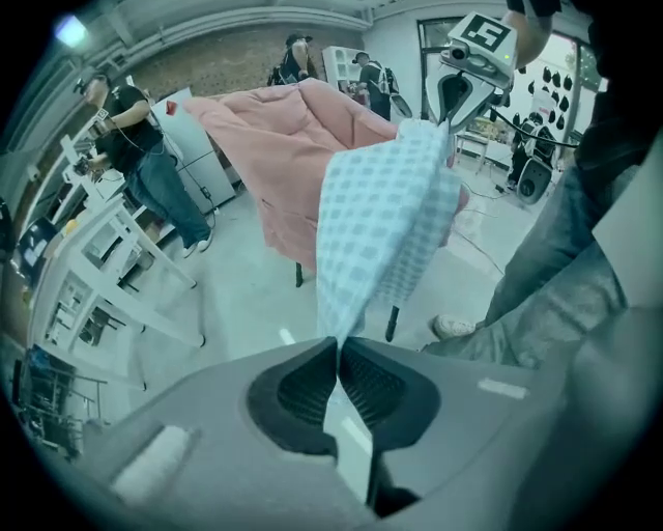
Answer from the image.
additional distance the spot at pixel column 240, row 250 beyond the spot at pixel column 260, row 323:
38.9 centimeters.
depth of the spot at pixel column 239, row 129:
23.9 centimeters.
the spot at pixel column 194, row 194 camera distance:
144.5 centimeters.
